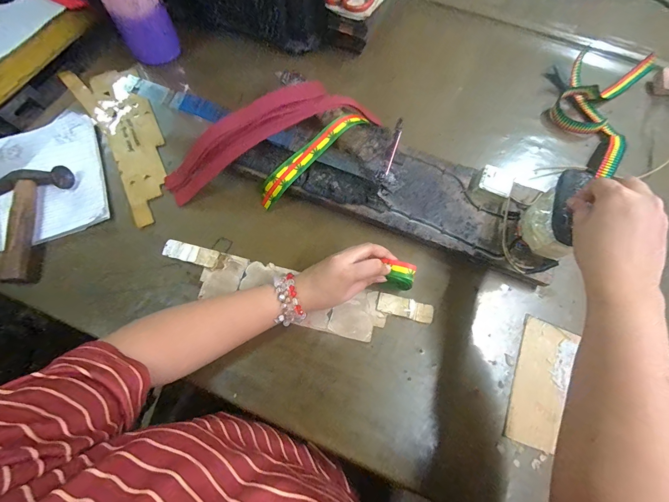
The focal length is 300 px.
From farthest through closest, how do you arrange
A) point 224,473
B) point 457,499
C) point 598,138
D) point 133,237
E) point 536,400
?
point 598,138, point 133,237, point 536,400, point 457,499, point 224,473

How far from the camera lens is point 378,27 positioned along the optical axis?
1.965ft

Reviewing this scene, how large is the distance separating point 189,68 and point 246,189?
337mm

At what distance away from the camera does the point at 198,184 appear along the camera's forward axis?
463 mm

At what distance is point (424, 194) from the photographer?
1.507 feet

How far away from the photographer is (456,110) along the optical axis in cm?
56.4

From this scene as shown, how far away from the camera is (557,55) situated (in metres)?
0.588

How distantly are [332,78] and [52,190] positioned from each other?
0.509 metres

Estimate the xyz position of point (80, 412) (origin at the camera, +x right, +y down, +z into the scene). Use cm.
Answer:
(-21.5, 13.7, 25.3)

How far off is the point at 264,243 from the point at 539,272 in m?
0.396

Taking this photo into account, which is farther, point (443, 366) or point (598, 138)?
point (598, 138)

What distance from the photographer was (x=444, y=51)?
0.606m

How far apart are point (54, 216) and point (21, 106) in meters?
0.276

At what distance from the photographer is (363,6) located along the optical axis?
1.761ft

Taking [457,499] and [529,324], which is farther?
[529,324]

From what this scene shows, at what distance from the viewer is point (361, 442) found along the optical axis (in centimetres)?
37.4

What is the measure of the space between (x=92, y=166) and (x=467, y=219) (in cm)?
59.2

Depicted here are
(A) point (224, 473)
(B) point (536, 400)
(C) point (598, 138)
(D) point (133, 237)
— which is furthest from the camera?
(C) point (598, 138)

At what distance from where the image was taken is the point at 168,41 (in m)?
0.545

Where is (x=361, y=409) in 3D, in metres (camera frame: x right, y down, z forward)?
(0.035, 0.204, 0.386)

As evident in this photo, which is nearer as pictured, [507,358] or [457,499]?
[457,499]

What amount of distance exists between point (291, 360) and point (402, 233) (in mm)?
241

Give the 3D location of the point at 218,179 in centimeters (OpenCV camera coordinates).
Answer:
(-17.9, -11.0, 46.0)
